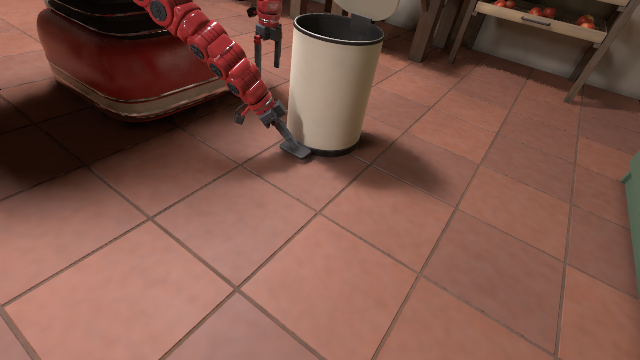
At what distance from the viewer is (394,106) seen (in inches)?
52.05

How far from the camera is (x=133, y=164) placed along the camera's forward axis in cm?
85.5

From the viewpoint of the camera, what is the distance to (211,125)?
104.3cm

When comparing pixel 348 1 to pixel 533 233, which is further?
pixel 348 1

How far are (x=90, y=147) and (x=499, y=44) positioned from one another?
7.309 feet

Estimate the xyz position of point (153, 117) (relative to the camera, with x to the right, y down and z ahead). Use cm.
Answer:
(-50.6, -19.0, 97.6)

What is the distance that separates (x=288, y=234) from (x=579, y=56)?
2.063 metres

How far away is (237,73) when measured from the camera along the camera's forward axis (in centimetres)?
78.4

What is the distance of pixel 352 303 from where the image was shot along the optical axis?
0.631 m

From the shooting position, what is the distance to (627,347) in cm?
63.5

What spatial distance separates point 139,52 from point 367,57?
0.616 meters

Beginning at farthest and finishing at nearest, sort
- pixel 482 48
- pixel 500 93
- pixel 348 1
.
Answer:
pixel 482 48, pixel 500 93, pixel 348 1

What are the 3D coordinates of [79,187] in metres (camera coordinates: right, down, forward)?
(-0.576, 0.018, 0.769)

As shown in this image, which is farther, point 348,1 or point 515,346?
point 348,1

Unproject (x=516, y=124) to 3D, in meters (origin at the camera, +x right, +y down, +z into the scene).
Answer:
(0.819, -0.231, 1.340)

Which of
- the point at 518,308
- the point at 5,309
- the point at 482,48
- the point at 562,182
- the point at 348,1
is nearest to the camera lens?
the point at 5,309

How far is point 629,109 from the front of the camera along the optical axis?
1.644m

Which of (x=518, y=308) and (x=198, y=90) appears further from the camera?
(x=198, y=90)

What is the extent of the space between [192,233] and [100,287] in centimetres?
18.8

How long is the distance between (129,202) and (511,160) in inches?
46.33

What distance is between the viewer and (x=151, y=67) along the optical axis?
902 mm

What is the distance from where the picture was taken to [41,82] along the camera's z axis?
3.646ft

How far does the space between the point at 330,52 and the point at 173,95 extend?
52.3cm
